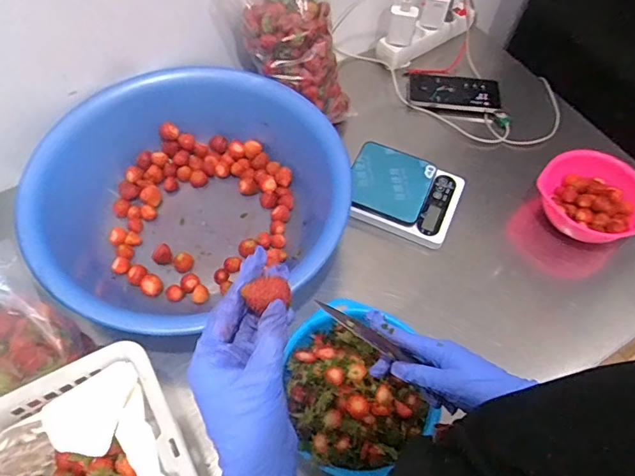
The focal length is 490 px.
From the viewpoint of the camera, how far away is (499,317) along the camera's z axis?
69.7 cm

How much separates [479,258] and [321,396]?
34.6 cm

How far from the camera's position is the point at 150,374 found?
0.453m

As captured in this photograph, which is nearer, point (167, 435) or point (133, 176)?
point (167, 435)

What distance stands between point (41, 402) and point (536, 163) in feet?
2.601

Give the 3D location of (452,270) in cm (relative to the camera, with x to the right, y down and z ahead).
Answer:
(20.0, 4.9, 72.2)

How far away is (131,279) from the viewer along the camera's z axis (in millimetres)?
668

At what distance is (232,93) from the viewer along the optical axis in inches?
29.60

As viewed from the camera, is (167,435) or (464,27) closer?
(167,435)

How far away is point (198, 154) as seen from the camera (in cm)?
77.8

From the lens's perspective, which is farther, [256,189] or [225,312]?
[256,189]

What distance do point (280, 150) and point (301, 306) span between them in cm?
25.5

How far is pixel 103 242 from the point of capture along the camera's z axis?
689 millimetres

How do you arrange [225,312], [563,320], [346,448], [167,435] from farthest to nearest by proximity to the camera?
1. [563,320]
2. [346,448]
3. [167,435]
4. [225,312]

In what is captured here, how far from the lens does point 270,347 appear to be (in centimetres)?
29.1

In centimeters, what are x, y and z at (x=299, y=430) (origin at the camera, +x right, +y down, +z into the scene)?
(-1.9, 20.7, 52.6)

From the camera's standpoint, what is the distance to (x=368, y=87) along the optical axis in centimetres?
92.5

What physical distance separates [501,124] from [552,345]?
0.398 metres

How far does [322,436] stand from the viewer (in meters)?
0.516

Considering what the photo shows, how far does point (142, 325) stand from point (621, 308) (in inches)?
26.94

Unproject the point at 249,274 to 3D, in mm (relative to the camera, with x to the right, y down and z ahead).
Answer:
(-43, 23, 308)

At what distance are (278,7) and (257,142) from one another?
19.8 centimetres

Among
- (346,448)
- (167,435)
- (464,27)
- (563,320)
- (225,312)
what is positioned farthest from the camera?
(464,27)
